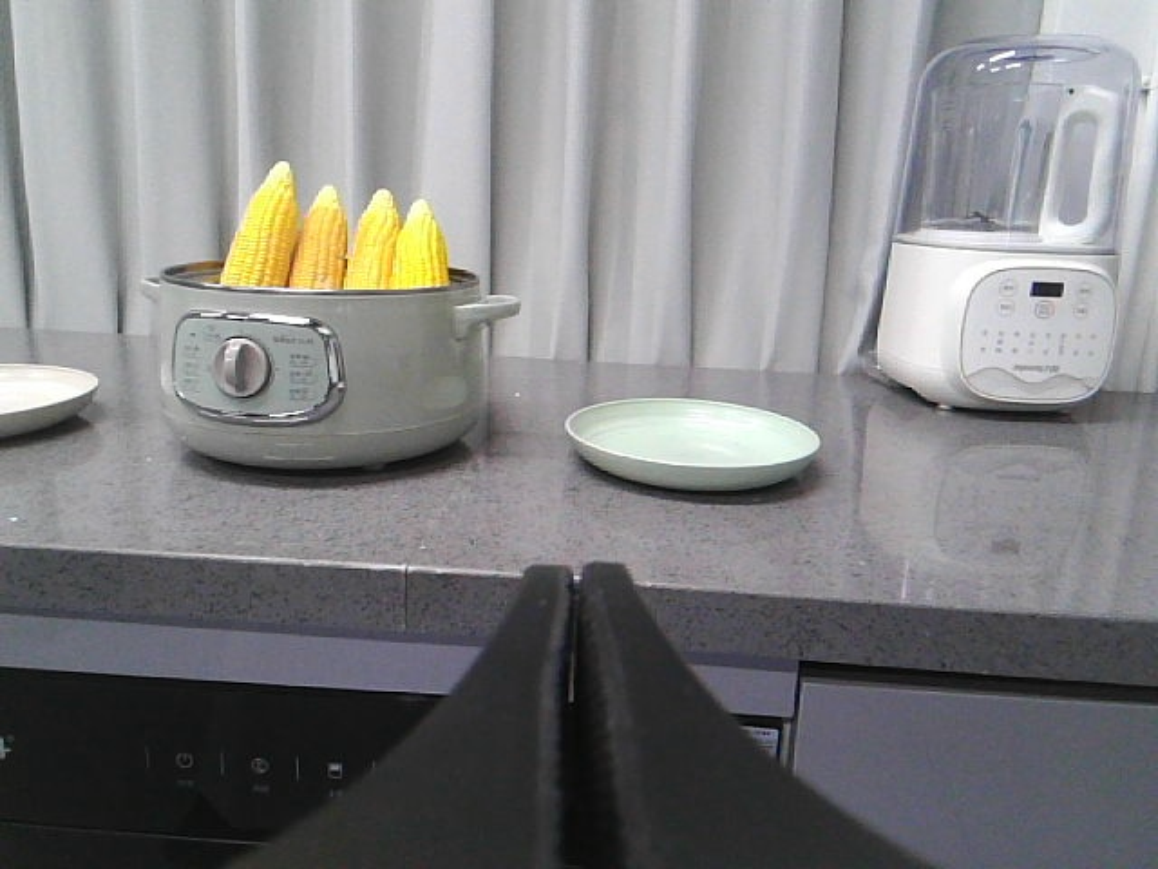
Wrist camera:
> With x set to the corn's center column, would img[:, :x] contain the white blender's center?
No
> Which side of the photo is the white blender not on, right or left?
Left
> Is the right half of the image free of the corn?
Yes
